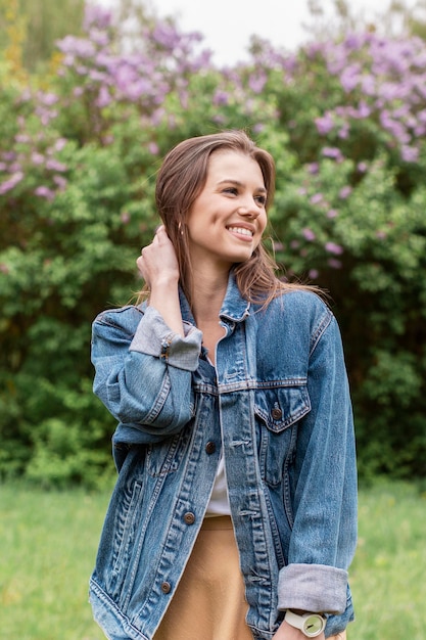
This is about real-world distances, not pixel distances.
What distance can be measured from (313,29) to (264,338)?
7.13 meters

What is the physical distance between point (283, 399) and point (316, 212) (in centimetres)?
519

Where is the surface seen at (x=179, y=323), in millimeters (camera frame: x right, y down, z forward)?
(-79, 8, 1985)

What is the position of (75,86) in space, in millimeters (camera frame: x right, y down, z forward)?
(-1278, -2163, 7879)

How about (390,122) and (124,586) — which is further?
(390,122)

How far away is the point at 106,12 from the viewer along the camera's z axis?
796 cm

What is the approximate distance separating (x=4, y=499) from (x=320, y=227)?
133 inches

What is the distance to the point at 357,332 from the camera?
8578 millimetres

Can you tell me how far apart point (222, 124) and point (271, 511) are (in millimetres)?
5849

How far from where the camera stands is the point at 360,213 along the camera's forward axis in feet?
22.9

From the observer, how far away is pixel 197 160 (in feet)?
6.84

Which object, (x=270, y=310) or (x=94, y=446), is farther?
(x=94, y=446)

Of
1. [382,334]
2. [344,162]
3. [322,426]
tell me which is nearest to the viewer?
[322,426]

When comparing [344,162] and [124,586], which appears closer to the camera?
[124,586]

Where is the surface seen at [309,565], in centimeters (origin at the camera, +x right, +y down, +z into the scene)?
(20, 52, 181)

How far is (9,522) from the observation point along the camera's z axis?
5949 mm

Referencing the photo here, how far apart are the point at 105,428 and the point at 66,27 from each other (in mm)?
10255

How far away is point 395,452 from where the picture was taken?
28.3 ft

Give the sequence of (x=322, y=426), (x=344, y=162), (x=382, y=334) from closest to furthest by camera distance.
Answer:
(x=322, y=426) → (x=344, y=162) → (x=382, y=334)

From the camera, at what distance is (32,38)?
627 inches

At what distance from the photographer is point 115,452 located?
2.09 metres

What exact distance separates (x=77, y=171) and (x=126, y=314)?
5.53 m

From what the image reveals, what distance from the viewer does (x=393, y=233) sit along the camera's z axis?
23.6 feet
